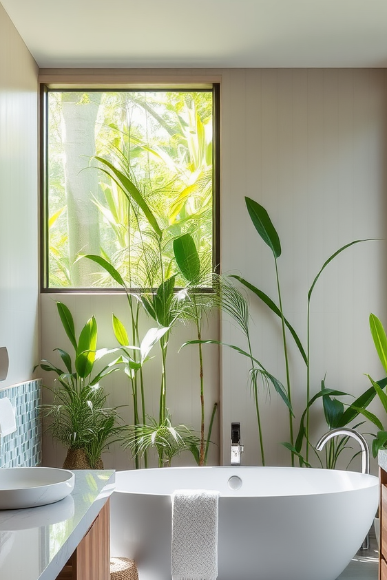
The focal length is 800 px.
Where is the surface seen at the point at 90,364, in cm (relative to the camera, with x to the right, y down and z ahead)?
(-58, 42, 453)

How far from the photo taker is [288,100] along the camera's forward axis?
15.9ft

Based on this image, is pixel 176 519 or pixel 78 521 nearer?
pixel 78 521

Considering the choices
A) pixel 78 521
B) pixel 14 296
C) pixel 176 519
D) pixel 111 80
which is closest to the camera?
pixel 78 521

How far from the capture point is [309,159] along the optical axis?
189 inches

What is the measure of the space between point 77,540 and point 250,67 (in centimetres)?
354

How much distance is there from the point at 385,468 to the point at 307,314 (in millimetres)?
2033

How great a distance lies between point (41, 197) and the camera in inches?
192

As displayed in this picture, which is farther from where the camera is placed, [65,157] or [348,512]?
[65,157]

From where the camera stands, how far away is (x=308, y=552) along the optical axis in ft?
11.7

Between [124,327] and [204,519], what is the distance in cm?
162

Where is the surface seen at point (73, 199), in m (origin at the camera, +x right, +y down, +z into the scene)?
(-0.71, -0.53, 4.93)

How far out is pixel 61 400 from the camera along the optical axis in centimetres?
468

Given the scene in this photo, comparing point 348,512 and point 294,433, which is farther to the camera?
point 294,433

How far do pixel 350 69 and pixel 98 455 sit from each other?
2.69 metres

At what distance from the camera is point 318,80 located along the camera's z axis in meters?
4.84

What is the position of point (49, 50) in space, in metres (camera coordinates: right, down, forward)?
(-0.78, -1.30, 4.60)

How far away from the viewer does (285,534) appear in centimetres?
349

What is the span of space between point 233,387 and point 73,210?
1425 millimetres

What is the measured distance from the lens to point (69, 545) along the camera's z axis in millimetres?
1822

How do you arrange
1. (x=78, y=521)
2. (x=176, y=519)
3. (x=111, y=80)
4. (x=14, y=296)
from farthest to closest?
(x=111, y=80) > (x=14, y=296) > (x=176, y=519) > (x=78, y=521)

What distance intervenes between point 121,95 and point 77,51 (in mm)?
434

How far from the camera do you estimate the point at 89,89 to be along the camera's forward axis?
499cm
